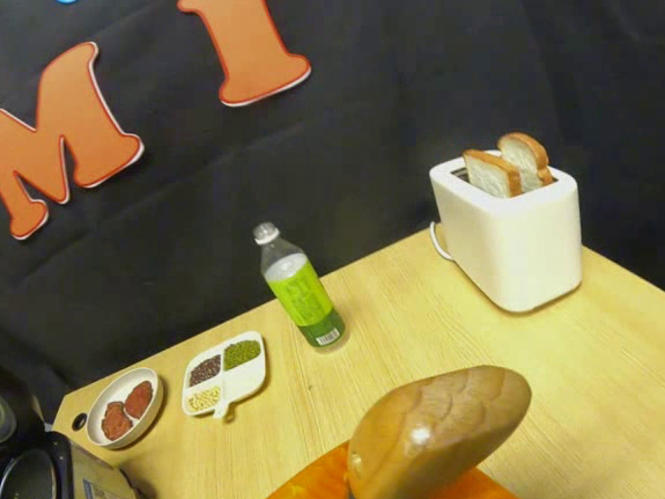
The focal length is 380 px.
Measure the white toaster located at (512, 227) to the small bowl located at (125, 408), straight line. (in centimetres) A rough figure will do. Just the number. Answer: 66
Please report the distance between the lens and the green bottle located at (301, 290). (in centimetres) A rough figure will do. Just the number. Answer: 43
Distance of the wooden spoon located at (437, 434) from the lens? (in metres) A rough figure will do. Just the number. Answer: 0.07
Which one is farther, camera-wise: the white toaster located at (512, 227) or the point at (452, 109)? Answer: point at (452, 109)
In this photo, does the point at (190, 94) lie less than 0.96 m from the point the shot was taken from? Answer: Yes.
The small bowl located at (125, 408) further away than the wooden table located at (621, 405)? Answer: Yes.
